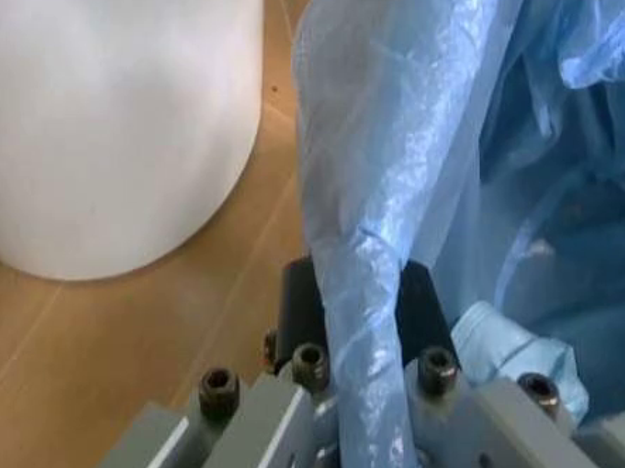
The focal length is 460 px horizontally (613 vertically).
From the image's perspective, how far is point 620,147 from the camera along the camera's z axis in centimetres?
19.4

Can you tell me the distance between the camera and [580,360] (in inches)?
9.51

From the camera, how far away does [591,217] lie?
8.84 inches

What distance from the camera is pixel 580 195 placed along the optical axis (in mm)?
223

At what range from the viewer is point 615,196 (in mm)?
214

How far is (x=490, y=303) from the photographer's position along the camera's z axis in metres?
0.251

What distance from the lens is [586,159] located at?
209mm

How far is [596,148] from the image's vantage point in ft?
0.665
